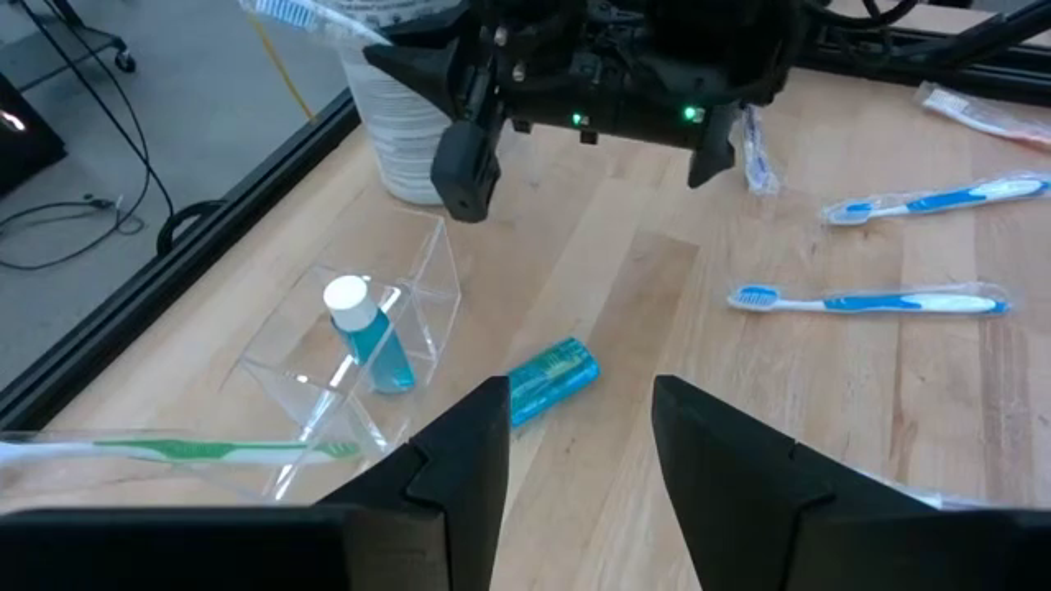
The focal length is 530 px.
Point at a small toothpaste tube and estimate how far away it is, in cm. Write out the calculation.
Location: (358, 319)
Opposite edges: (349, 348), (390, 323)
Size in the image = √((390 − 349)² + (348 − 323)²) = 48 px
Real size ≈ 2.5 cm
Distance = focal length × real size / size in the image = 530 × 2.5 / 48 = 27.6 cm
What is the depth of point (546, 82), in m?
0.27
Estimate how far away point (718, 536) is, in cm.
7.7
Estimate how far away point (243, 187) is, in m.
0.45
